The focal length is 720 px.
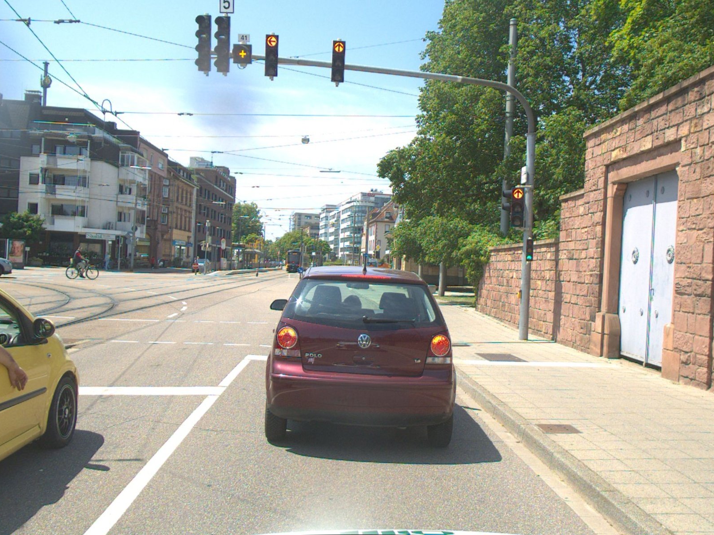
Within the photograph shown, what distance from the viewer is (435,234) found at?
138 ft

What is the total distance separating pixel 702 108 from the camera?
369 inches

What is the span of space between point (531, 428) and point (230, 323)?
11.7 metres

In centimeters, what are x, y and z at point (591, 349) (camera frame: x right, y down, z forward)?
(424, 141, 1301)

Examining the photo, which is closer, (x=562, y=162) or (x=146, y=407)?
(x=146, y=407)

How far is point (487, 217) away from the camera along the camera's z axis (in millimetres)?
41867

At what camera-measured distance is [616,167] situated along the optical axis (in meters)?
12.4

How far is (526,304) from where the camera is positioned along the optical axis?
1551cm

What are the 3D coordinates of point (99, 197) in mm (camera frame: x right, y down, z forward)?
(-25271, -6517, 70743)

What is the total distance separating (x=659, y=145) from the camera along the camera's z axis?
421 inches

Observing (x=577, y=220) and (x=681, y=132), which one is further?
(x=577, y=220)

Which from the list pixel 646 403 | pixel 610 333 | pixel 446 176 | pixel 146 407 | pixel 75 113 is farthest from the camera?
pixel 75 113

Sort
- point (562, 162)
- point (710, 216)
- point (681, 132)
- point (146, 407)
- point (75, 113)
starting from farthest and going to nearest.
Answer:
1. point (75, 113)
2. point (562, 162)
3. point (681, 132)
4. point (710, 216)
5. point (146, 407)

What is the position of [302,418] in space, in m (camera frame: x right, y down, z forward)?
(-0.44, 1.16, 5.82)

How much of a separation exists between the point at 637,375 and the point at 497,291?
36.6 feet

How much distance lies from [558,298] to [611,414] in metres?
8.41

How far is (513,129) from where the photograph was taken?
26488mm

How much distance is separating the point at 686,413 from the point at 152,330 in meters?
11.0

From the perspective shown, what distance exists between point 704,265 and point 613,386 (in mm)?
1876

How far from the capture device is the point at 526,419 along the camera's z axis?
689 cm

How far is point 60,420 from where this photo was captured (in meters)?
5.64

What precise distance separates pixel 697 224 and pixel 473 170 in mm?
22355

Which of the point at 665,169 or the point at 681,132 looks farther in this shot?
the point at 665,169
